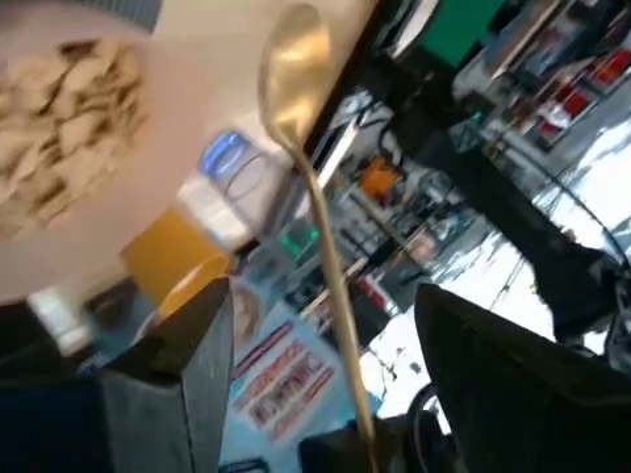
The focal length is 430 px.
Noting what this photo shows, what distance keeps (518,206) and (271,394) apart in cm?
34.5

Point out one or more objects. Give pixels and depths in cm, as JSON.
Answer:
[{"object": "spoon", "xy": [292, 53], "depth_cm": 40.5}]

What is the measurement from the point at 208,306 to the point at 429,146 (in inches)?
18.27

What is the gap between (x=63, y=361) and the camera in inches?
12.95

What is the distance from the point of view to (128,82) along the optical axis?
0.706 feet

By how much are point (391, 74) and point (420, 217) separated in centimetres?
327.0

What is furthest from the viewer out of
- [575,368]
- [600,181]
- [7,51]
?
[600,181]

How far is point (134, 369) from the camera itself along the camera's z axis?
58 millimetres

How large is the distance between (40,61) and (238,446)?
1.293 ft

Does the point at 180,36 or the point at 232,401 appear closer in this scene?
the point at 180,36

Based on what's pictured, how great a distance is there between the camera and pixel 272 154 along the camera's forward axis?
1.812 feet

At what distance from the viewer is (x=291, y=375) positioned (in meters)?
0.500

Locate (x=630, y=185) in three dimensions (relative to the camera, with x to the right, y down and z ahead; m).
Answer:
(2.877, -0.464, 4.062)

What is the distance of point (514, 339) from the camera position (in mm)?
81

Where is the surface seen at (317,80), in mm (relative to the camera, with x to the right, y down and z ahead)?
(2, -178, 490)

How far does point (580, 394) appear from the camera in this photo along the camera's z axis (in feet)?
0.206

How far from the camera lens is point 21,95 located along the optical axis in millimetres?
160

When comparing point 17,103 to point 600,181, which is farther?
point 600,181
